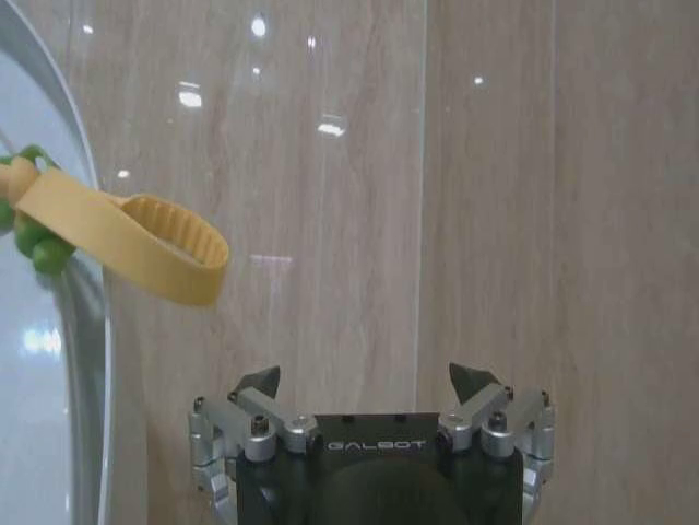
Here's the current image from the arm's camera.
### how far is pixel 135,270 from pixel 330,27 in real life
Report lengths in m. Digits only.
0.472

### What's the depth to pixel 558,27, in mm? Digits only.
317

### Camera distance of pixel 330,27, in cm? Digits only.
52.3

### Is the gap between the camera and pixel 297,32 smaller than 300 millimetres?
no

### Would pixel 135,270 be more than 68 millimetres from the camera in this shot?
yes

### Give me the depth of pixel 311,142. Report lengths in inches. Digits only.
20.3

